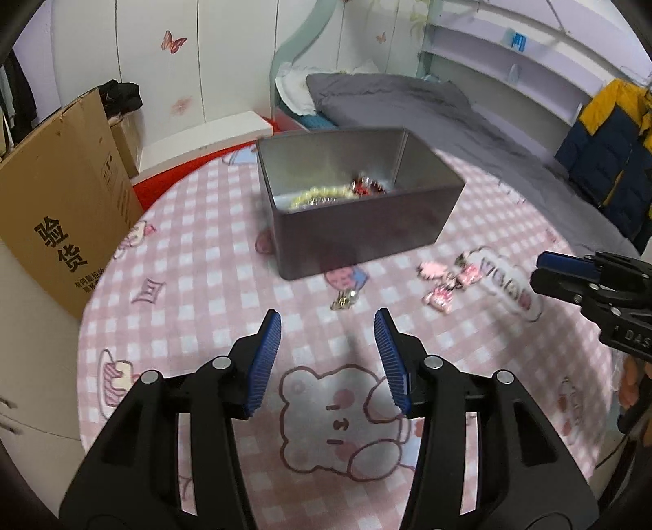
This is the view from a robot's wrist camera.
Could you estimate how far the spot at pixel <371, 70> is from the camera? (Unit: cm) 126.2
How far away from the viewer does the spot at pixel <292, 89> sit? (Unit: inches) 41.3
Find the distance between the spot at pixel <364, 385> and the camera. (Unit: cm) 13.5
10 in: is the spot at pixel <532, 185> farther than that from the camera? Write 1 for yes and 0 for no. 1
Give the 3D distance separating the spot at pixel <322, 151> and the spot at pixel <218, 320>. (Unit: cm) 16.0
